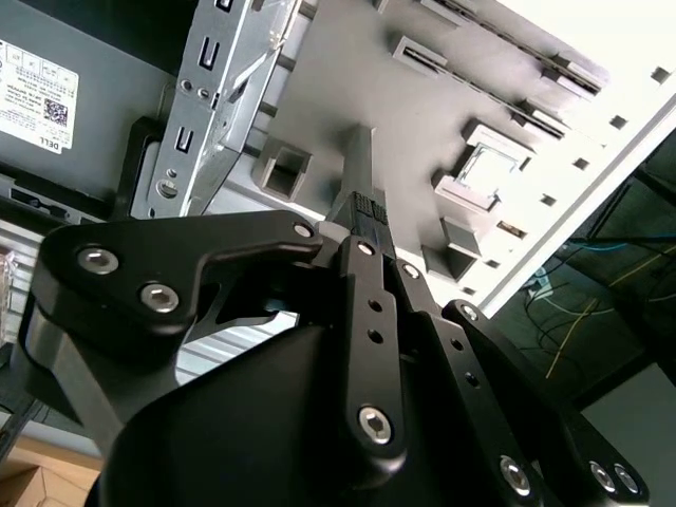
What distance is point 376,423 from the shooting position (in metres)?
0.066

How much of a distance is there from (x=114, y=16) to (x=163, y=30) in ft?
0.077

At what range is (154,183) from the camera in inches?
7.48

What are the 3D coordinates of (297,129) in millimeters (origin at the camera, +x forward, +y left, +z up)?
(345, 33, 101)

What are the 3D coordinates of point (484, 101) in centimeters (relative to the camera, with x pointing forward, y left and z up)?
(32.4, -11.5, 11.7)

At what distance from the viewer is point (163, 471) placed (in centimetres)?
5.2

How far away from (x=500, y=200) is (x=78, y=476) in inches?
42.16

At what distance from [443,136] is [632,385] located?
1817 mm

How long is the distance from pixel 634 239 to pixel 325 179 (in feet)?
3.868

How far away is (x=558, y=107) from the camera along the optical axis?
323mm

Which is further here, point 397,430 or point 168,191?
point 168,191

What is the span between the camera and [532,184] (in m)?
0.367

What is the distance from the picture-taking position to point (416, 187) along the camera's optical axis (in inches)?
14.45

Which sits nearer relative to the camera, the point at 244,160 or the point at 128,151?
the point at 128,151

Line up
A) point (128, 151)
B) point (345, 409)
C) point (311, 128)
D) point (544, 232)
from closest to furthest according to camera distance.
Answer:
point (345, 409)
point (128, 151)
point (311, 128)
point (544, 232)

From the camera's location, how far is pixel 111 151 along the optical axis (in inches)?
7.76

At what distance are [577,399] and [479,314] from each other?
202.6cm

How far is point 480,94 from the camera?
32.1 cm

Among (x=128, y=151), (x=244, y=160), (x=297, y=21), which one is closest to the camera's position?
(x=128, y=151)

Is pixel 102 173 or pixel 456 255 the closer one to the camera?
pixel 102 173

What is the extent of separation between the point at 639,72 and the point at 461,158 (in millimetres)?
143

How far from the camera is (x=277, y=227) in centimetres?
11.1

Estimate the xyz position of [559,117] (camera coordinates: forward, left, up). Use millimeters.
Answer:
(327, -175, 105)
